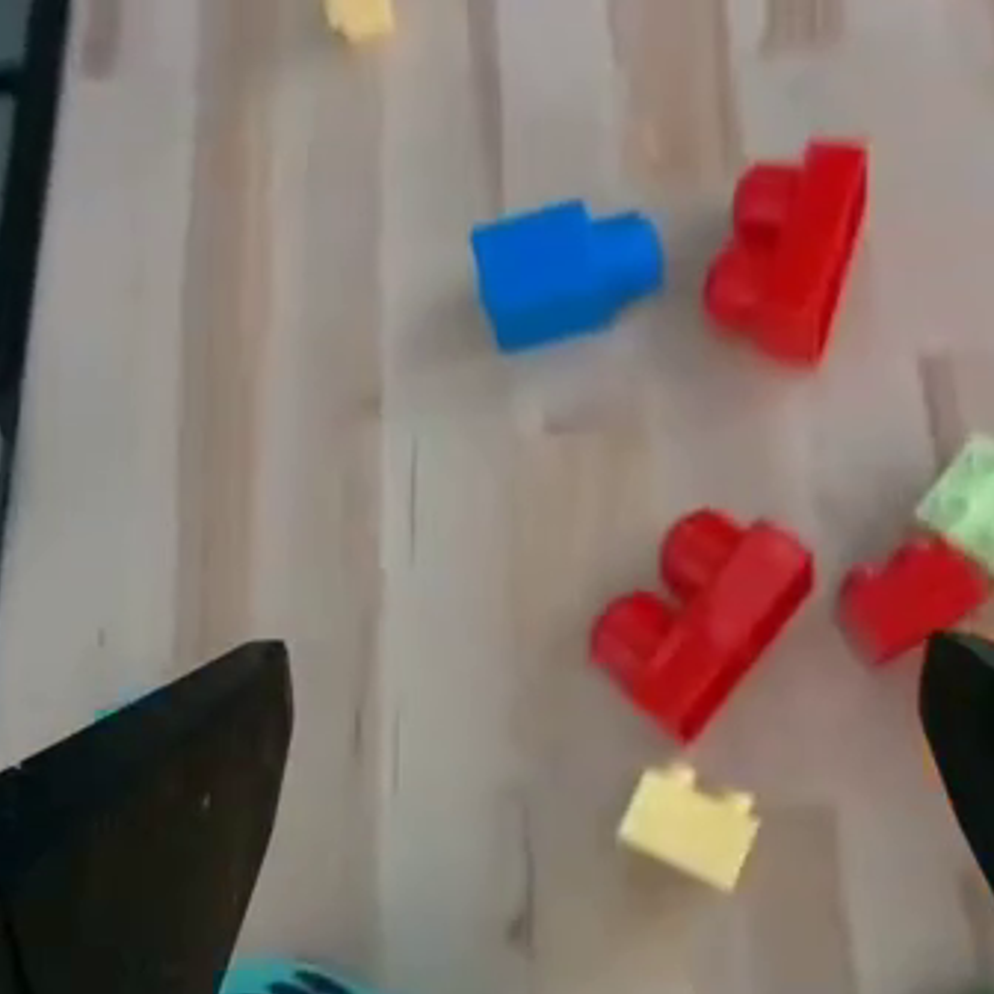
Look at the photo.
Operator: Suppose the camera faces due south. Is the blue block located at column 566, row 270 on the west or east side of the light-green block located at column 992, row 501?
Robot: east
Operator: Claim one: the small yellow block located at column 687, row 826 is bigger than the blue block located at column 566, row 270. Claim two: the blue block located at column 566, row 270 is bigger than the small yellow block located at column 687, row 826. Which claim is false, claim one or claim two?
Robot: claim one
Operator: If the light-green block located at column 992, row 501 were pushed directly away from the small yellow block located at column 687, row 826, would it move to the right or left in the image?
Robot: right
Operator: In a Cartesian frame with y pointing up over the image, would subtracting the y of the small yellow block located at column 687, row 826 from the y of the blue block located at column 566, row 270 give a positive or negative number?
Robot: positive
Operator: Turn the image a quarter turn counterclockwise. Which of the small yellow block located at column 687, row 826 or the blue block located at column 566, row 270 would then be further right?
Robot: the small yellow block
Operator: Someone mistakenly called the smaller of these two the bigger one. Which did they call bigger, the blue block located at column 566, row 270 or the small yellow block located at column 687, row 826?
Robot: the small yellow block
